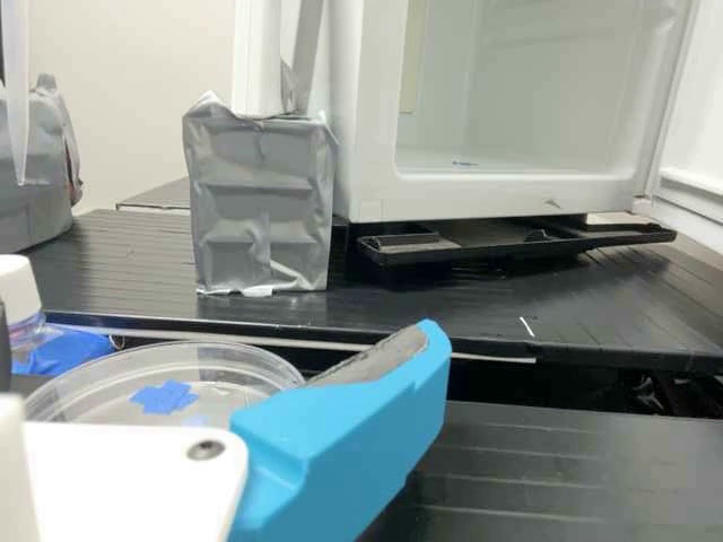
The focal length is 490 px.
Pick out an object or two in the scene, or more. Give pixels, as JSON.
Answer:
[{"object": "clear round plastic lid", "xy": [243, 370]}]

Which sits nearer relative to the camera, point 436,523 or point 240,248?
point 436,523

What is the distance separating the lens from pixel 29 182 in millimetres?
383

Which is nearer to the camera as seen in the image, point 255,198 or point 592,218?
point 255,198

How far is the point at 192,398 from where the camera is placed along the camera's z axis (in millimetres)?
175

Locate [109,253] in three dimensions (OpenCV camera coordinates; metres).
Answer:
(-0.206, -0.014, 0.399)

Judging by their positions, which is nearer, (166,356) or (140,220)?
(166,356)

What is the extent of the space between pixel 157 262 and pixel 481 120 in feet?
1.576

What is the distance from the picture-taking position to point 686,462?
184 millimetres

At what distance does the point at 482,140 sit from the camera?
2.235ft

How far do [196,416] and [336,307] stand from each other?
0.517 ft

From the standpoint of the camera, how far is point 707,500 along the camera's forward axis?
165 mm

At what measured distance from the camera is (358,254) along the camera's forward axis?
42.2cm

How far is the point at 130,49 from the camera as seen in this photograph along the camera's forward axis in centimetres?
86.9

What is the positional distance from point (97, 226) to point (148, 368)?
0.341 metres

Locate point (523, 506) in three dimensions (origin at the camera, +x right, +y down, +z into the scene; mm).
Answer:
(50, 75, 159)

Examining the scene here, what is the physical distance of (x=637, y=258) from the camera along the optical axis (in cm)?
46.7

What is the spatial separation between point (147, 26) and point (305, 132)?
0.726 m
